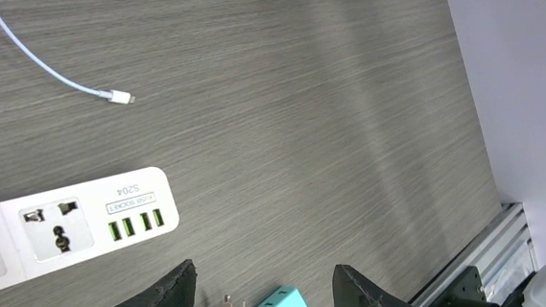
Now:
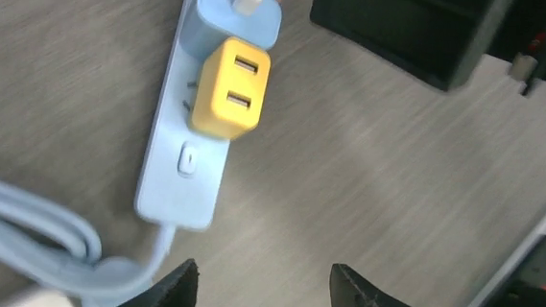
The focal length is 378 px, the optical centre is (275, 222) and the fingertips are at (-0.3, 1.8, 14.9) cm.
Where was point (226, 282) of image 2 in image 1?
[247, 230]
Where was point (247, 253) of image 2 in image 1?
[264, 214]
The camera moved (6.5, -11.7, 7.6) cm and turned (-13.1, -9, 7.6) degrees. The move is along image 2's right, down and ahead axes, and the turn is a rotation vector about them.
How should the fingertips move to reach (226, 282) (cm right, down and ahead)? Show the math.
Match in image 1: (247, 230)
Lens distortion: small
With the camera's turn undone = (247, 230) rotated by (13.1, 9, -7.6) degrees = (302, 142)
Parallax in y = 142 - 282 = -140 px
Pixels from centre = 142 - 222 = -80 px
Depth = (focal length · move down - pixels from centre · move ahead) / parallax = (378 · (-11.7) - (-80) · 7.6) / (-140) = (-4422.6 - (-608)) / (-140) = -3814.6 / (-140) = 27.2 cm
Right of the camera = (x - centre x) · depth / focal length = (226 - 275) · 27.2 / 378 = -3.5 cm
Down from the camera = (y - centre y) · depth / focal length = (282 - 222) · 27.2 / 378 = 4.3 cm
Offset = (right, down, depth) - fingertips = (-3.5, 4.3, 27.2) - (-0.3, 1.8, 14.9) = (-3.2, 2.5, 12.3) cm
Is that point where the fingertips would close? no
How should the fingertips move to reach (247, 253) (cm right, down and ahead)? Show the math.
Match in image 1: (264, 214)
Lens distortion: small
With the camera's turn undone = (264, 214) rotated by (13.1, 9, -7.6) degrees = (317, 123)
Parallax in y = 123 - 253 = -130 px
Pixels from centre = 123 - 222 = -99 px
Depth = (focal length · move down - pixels from centre · move ahead) / parallax = (378 · (-11.7) - (-99) · 7.6) / (-130) = (-4422.6 - (-752.4)) / (-130) = -3670.2 / (-130) = 28.2 cm
Right of the camera = (x - centre x) · depth / focal length = (247 - 275) · 28.2 / 378 = -2.1 cm
Down from the camera = (y - centre y) · depth / focal length = (253 - 222) · 28.2 / 378 = 2.3 cm
Offset = (right, down, depth) - fingertips = (-2.1, 2.3, 28.2) - (-0.3, 1.8, 14.9) = (-1.8, 0.5, 13.3) cm
Is that point where the fingertips would close? no
